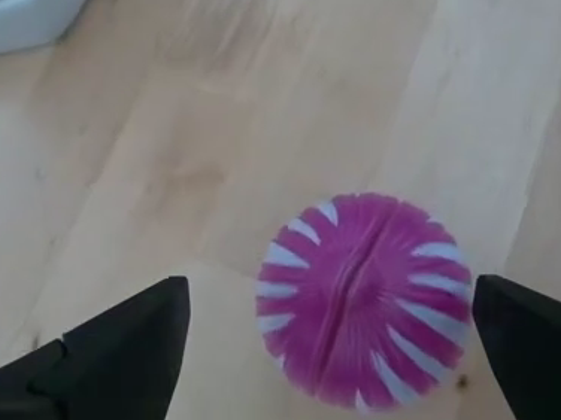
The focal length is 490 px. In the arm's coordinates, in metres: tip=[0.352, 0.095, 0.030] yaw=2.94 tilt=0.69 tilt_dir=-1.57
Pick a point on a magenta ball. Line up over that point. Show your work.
Magenta ball: pixel (363, 292)
Where the gripper would land: (336, 301)
Offset right in the picture: about 0.006 m
Offset up in the picture: about 0.001 m
Picture right, in the arm's axes = (cos(yaw), sin(yaw)) = (cos(2.94), sin(2.94)) = (-0.980, 0.200)
Picture up, in the arm's axes = (-sin(yaw), cos(yaw)) = (-0.200, -0.980)
Move = offset right * picture right + offset up * picture up = 0.006 * (-0.980, 0.200) + 0.001 * (-0.200, -0.980) = (-0.006, 0.000) m
New position = tip + move = (0.352, 0.095) + (-0.006, 0.000) = (0.346, 0.095) m
Distance to move = sqrt((-0.006)^2 + 0.000^2) = 0.006 m
Lined up already (within 0.02 m)? 0.006 < 0.02, so yes
